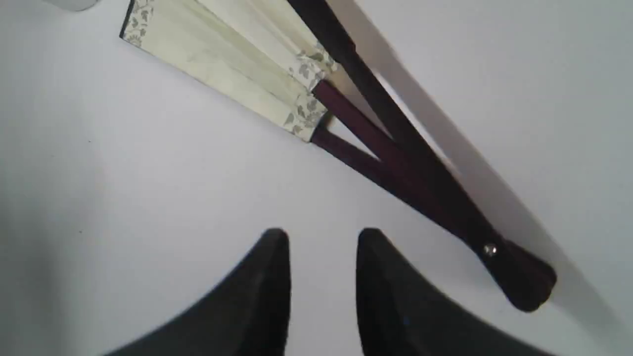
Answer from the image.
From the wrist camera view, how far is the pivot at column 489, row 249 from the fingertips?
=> 3.2 inches
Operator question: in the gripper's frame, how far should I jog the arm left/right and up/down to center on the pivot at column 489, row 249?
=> right 2.5 inches / down 0.9 inches
